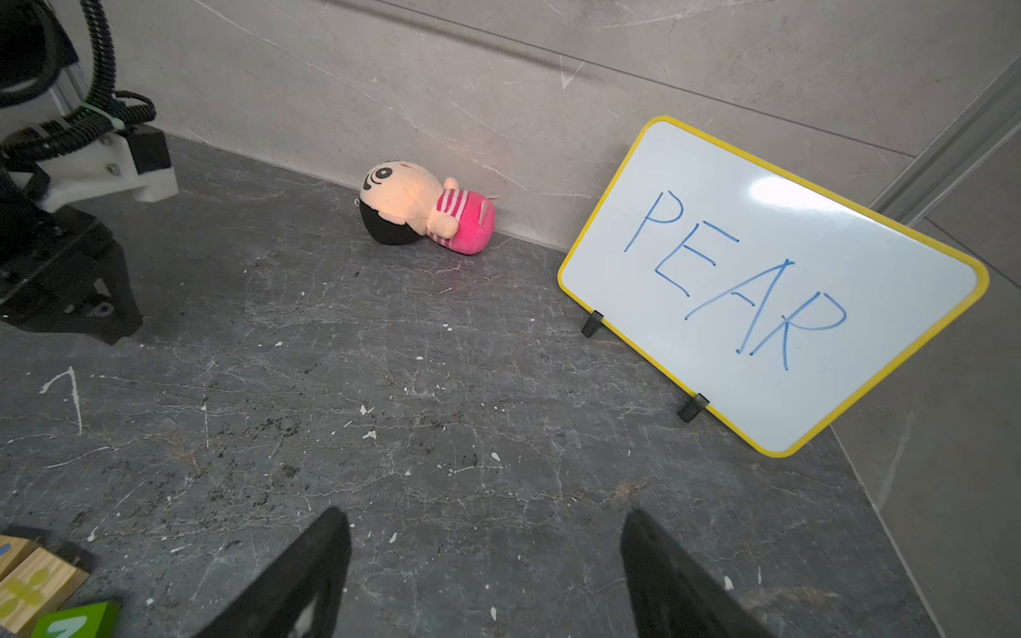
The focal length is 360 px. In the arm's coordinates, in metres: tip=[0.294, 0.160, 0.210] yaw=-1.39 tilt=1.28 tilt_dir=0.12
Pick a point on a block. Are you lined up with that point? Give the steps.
Block: pixel (80, 616)
Where the gripper would land if lowered vertically: (434, 637)
Error right in the image ≈ -0.197 m
Error up in the image ≈ 0.000 m
Image right, in the arm's axes = (cos(yaw), sin(yaw)) = (cos(-1.39), sin(-1.39)) = (0.180, -0.984)
Image up, in the arm's axes = (-sin(yaw), cos(yaw)) = (0.984, 0.180)
Move = error right · image right + error up · image up = -0.197 · (0.180, -0.984) + 0.000 · (0.984, 0.180) = (-0.035, 0.194) m
New position = tip + move = (0.294, 0.160) + (-0.035, 0.194) = (0.259, 0.354) m
Length of the move = √((-0.035)² + 0.194²) = 0.197 m
Lined up (within 0.02 m)? 0.197 ≥ 0.02, so no
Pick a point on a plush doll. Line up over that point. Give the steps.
Plush doll: pixel (409, 207)
Where the gripper would land if lowered vertically: (434, 637)
Error right in the image ≈ -0.081 m
Error up in the image ≈ 0.368 m
Image right, in the arm's axes = (cos(yaw), sin(yaw)) = (cos(-1.39), sin(-1.39)) = (0.180, -0.984)
Image up, in the arm's axes = (-sin(yaw), cos(yaw)) = (0.984, 0.180)
Move = error right · image right + error up · image up = -0.081 · (0.180, -0.984) + 0.368 · (0.984, 0.180) = (0.348, 0.146) m
New position = tip + move = (0.294, 0.160) + (0.348, 0.146) = (0.642, 0.306) m
Length of the move = √(0.348² + 0.146²) = 0.377 m
Lined up already (within 0.02 m)? 0.377 ≥ 0.02, so no
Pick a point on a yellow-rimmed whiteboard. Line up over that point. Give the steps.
Yellow-rimmed whiteboard: pixel (767, 288)
Where the gripper would land if lowered vertically: (434, 637)
Error right in the image ≈ 0.281 m
Error up in the image ≈ 0.236 m
Image right, in the arm's axes = (cos(yaw), sin(yaw)) = (cos(-1.39), sin(-1.39)) = (0.180, -0.984)
Image up, in the arm's axes = (-sin(yaw), cos(yaw)) = (0.984, 0.180)
Move = error right · image right + error up · image up = 0.281 · (0.180, -0.984) + 0.236 · (0.984, 0.180) = (0.283, -0.234) m
New position = tip + move = (0.294, 0.160) + (0.283, -0.234) = (0.577, -0.074) m
Length of the move = √(0.283² + (-0.234)²) = 0.367 m
Lined up already (within 0.02 m)? 0.367 ≥ 0.02, so no
